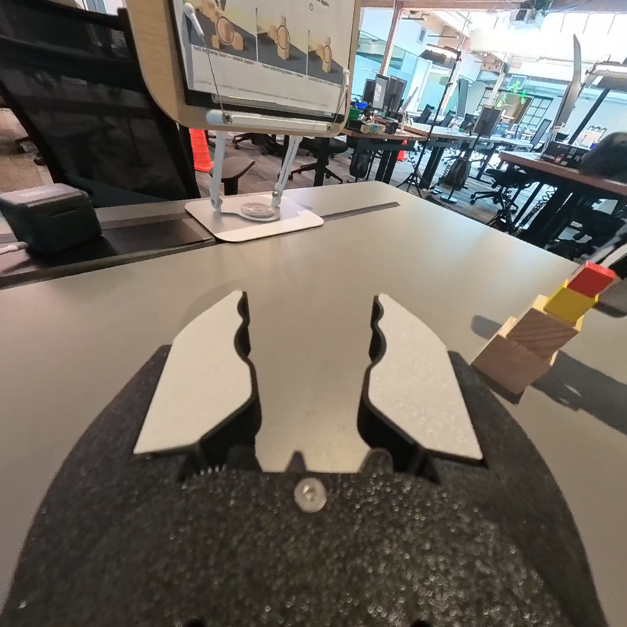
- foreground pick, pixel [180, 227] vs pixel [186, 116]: Pixel [186, 116].
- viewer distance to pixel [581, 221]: 245.7 centimeters.
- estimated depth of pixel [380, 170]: 322.7 centimeters.
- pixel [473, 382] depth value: 7.9 centimeters.
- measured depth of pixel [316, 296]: 34.7 centimeters.
